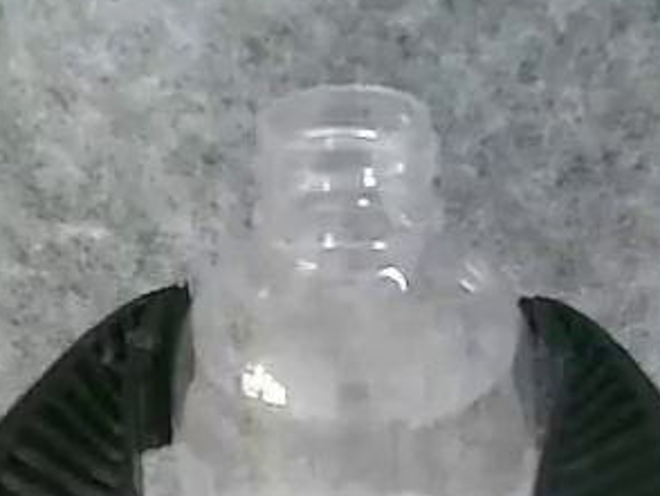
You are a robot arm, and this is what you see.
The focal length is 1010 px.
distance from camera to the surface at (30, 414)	10.5 cm
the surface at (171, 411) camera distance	11.5 cm
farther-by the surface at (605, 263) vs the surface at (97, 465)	2.7 cm
